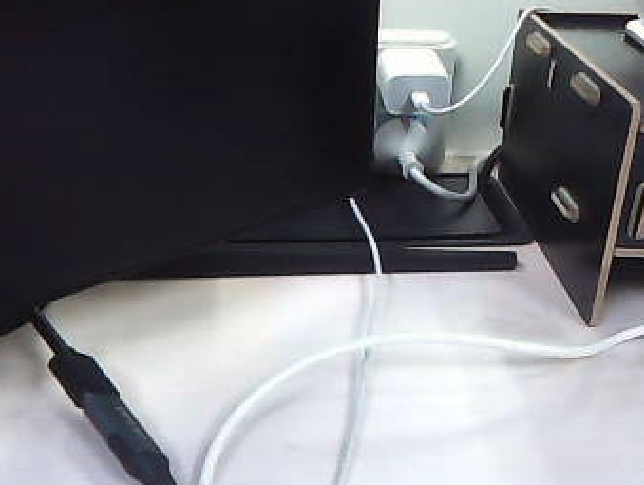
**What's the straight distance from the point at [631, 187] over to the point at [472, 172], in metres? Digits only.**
0.208

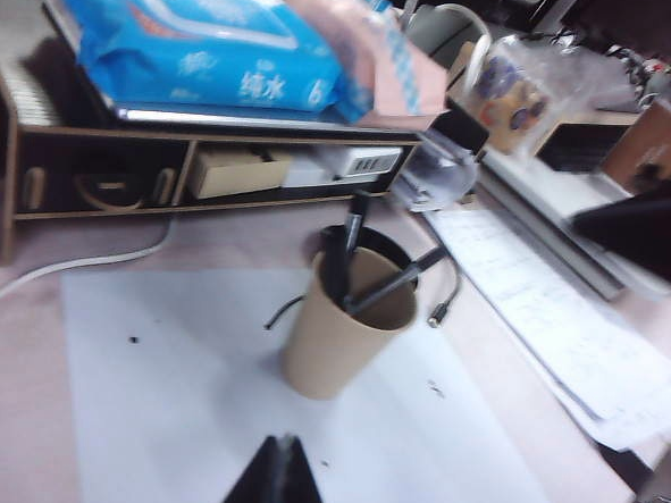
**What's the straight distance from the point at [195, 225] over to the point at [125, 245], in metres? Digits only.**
0.066

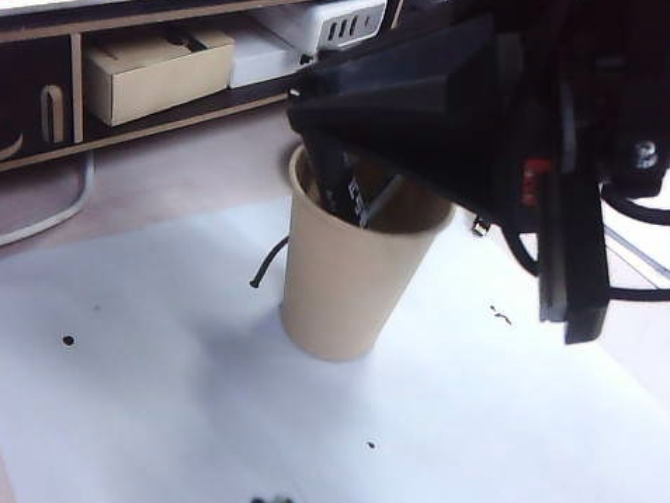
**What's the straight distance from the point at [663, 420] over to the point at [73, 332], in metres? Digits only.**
0.309

